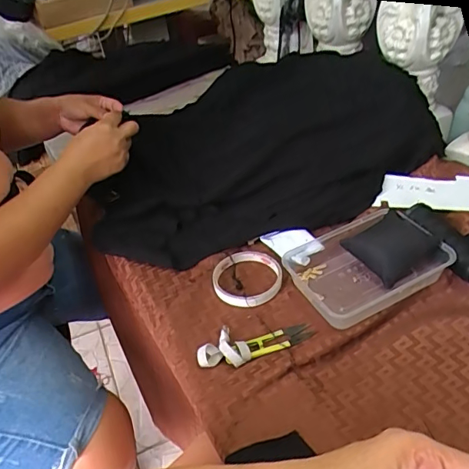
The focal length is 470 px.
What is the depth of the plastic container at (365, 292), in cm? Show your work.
Edge pixels: (316, 311), (446, 244)
Real size ≈ 17.4 cm
Apparent size = √((446 - 316)² + (311 - 244)²) = 146 px
Distance from the camera = focal length × real size / apparent size = 470 × 17.4 / 146 = 56.0 cm
